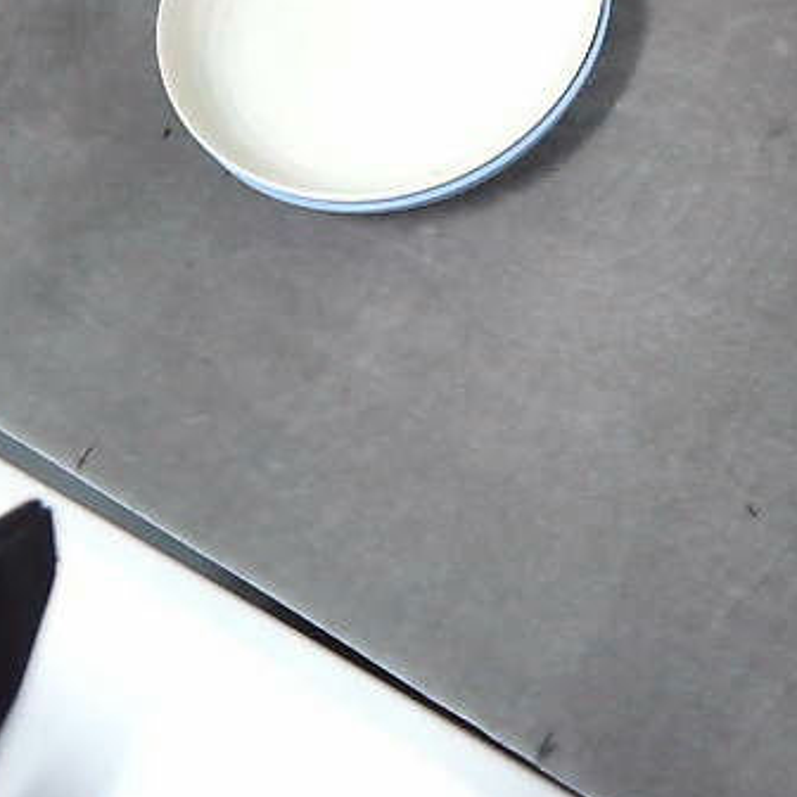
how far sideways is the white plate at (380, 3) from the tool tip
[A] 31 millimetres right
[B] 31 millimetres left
[B] 31 millimetres left
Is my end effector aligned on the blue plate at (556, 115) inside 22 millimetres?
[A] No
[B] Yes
[A] No
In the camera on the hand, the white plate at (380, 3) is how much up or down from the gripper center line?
9 millimetres up
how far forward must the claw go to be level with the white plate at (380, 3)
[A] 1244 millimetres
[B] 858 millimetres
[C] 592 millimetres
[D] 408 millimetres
[D] 408 millimetres
